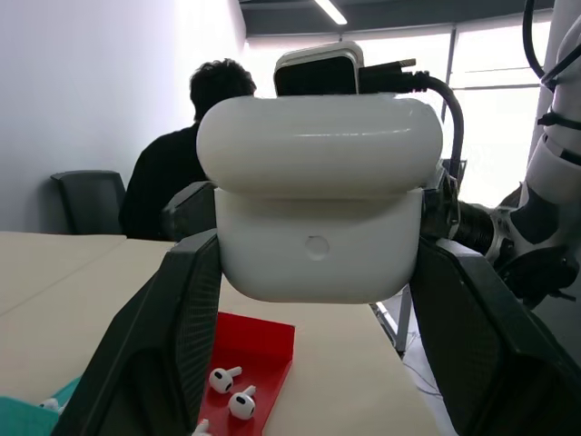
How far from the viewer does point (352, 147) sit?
7.2cm

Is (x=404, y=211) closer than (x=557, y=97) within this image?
Yes

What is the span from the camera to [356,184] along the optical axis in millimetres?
76

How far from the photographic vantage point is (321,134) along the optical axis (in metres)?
0.07

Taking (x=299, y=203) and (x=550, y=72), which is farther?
(x=550, y=72)

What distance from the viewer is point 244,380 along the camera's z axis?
0.29 m

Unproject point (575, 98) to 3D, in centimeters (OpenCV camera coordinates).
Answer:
(21.0, -8.9, 25.9)

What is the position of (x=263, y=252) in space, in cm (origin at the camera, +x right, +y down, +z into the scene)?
(-0.6, 0.8, 8.8)

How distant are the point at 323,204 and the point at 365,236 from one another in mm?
13

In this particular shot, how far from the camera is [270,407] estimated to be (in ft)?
0.86

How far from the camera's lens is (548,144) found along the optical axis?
28.4 cm

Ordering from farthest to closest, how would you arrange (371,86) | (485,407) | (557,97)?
(557,97) → (371,86) → (485,407)

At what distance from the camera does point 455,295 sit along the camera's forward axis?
71 mm

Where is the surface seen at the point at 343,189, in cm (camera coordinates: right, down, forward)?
(1.2, -0.6, 7.7)

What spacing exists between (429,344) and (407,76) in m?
0.13

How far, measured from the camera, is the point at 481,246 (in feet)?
0.96

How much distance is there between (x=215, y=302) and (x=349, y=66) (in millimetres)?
139

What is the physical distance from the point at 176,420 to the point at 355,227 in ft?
0.18

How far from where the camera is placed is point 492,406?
62 millimetres

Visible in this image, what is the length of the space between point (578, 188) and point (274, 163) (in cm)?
29.6

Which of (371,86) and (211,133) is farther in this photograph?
(371,86)

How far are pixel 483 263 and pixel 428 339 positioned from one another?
2.3 cm

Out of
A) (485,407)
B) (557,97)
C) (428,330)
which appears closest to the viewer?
(485,407)
